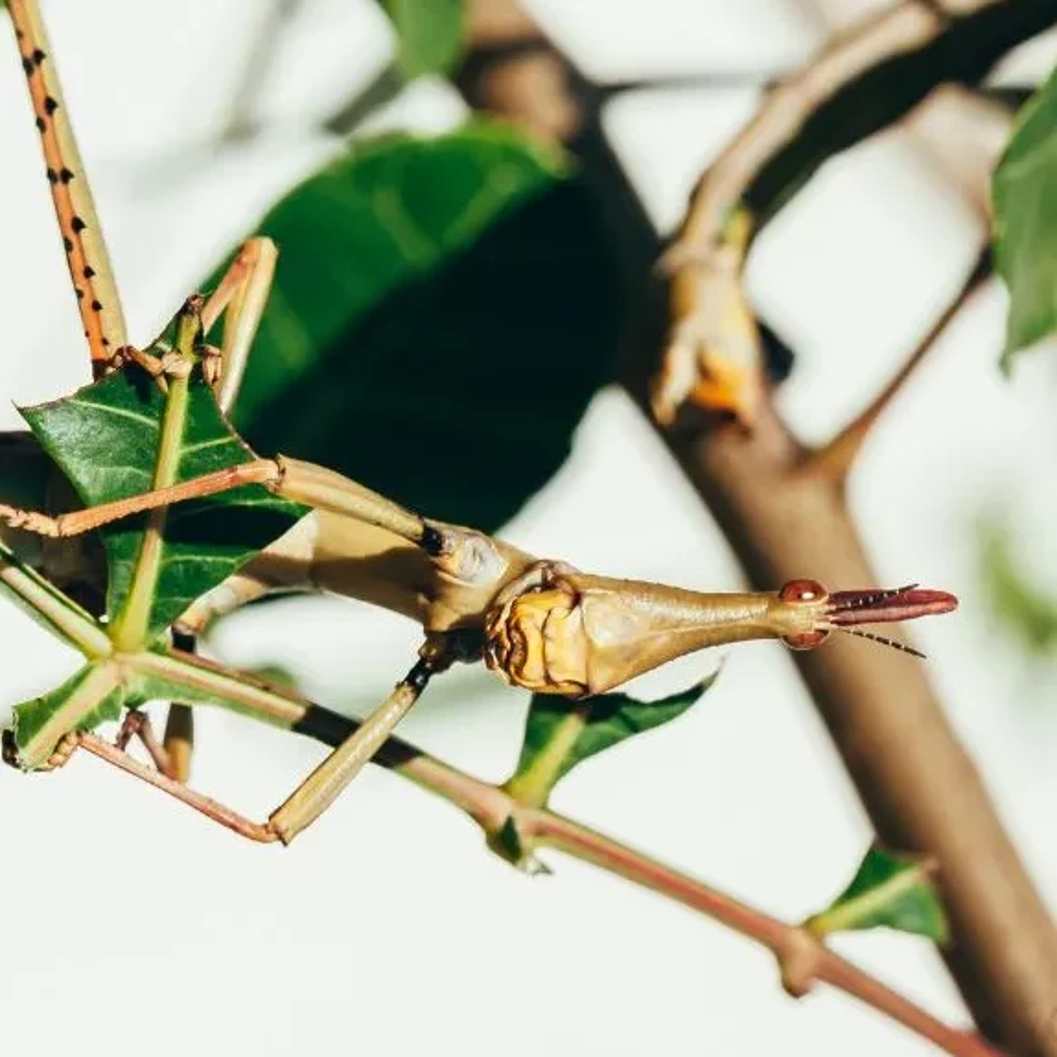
Q: How far away from the viewer does the small green leaflet at <126, 468> sit in centimetres? Tell me briefly.
A: Maybe 14.7 centimeters.
Q: What distance is the point at <575, 260> from the camera at in centimetres? Tell me briefly.
A: Somewhere near 19.1 centimeters.
Q: Which one is closer to the lens, the leaf stem at <157, 518> or the brown twig at <868, 418>, in this image? Tell me briefly.
A: The leaf stem is nearer.
Q: How far off is the green leaf at <435, 319> from whoever took this picture in centimetres? Tell me briefly.
A: Maybe 18.8 centimeters.
Q: Say the depth of the point at <236, 776>. Use centimetres. Tell me briefly.
A: Approximately 25.0 centimeters.
Q: Depth estimate for the point at <135, 67>, please. Use centimetres. Tell me briefly.
A: About 24.2 centimeters.
Q: How much distance separates the camera from the point at <614, 818> in centimetres? Tell me briefly.
A: Estimated at 26.6 centimeters.
